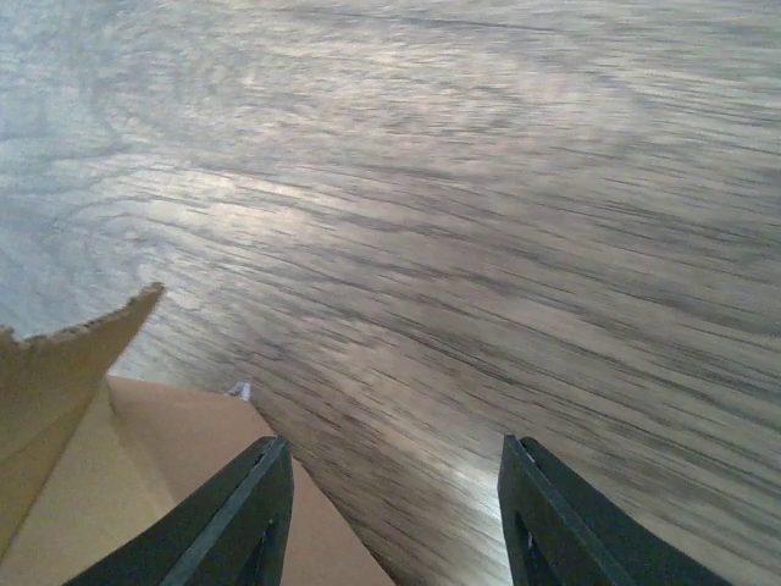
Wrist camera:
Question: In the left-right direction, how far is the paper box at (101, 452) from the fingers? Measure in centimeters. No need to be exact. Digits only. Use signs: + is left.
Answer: +8

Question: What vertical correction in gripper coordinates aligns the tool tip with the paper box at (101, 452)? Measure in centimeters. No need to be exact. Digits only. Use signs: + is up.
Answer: -2

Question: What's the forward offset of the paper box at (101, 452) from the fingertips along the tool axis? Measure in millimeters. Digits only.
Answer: 24

